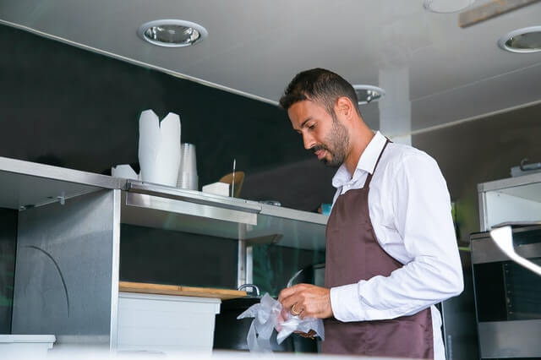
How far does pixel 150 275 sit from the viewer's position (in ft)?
9.51

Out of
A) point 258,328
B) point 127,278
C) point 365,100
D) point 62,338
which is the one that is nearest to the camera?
point 258,328

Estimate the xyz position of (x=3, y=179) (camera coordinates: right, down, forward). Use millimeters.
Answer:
(-796, -1, 2184)

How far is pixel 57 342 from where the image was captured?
237 centimetres

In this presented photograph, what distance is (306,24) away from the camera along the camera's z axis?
8.83 feet

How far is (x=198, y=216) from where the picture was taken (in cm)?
271

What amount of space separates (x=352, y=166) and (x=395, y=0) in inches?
35.9

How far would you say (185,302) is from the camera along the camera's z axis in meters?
2.55

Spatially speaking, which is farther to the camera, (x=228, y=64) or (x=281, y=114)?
(x=281, y=114)

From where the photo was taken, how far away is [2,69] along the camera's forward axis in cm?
263

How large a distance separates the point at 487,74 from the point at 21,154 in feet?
6.52

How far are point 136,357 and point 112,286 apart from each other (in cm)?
162

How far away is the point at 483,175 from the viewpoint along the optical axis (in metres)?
3.78

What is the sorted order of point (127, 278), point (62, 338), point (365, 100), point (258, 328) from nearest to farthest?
point (258, 328) → point (62, 338) → point (127, 278) → point (365, 100)

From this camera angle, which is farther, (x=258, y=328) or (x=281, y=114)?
(x=281, y=114)

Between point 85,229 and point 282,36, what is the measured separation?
1.06 metres

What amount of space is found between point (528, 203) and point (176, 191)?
1.82 meters

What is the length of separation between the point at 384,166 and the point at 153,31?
4.60ft

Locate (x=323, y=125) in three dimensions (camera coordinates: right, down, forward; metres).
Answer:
(0.13, -0.14, 1.83)

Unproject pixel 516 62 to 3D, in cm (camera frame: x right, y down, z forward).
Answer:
(104, -50, 310)

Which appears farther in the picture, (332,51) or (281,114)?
(281,114)

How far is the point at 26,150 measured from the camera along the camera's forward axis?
264cm

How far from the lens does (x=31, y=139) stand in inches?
105
